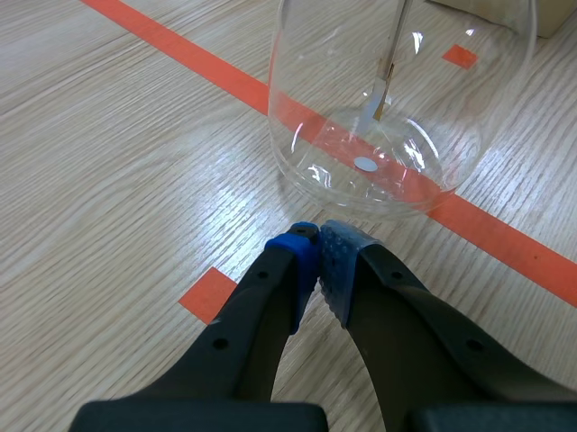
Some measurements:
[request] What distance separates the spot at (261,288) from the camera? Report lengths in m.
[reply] 0.084
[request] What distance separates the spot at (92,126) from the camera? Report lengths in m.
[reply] 0.194
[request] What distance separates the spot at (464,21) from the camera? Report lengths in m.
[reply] 0.252
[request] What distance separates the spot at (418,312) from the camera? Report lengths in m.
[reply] 0.074
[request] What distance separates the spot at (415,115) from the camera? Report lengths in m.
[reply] 0.200
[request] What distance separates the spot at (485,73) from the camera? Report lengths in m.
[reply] 0.221
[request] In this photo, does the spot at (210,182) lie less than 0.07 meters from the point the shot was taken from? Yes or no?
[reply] No.
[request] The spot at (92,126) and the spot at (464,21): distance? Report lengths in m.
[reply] 0.259
